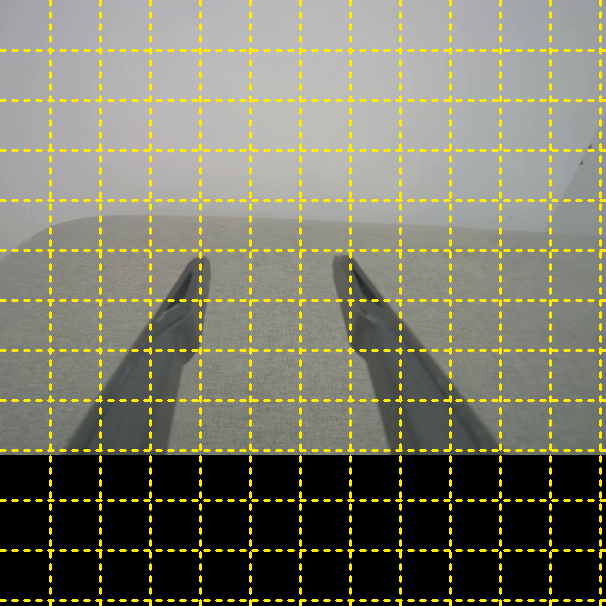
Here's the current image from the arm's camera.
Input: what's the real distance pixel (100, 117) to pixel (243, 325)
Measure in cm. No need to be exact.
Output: 48 centimetres
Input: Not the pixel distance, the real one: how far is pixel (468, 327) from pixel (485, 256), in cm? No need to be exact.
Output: 14 centimetres
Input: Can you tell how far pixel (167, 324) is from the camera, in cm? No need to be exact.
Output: 7 centimetres
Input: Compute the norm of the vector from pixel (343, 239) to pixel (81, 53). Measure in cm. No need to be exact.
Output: 50 centimetres
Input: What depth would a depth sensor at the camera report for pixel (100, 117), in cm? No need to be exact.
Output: 50 centimetres
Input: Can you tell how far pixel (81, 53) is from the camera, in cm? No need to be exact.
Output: 44 centimetres
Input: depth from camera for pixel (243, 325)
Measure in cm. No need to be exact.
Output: 27 centimetres
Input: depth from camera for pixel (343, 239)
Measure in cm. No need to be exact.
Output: 41 centimetres
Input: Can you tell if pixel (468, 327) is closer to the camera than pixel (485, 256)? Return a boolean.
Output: true
